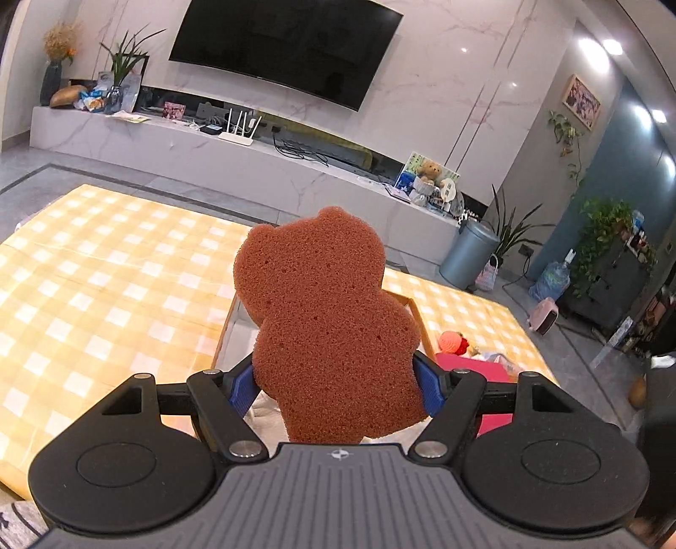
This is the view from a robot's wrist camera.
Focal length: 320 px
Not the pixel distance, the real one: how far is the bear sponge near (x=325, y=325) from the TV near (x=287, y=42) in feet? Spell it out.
Six feet.

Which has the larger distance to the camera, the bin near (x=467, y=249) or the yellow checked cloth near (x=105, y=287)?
The bin.

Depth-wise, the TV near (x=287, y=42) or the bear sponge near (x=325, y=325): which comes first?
The bear sponge.

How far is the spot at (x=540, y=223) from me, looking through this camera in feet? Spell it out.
Seven feet.

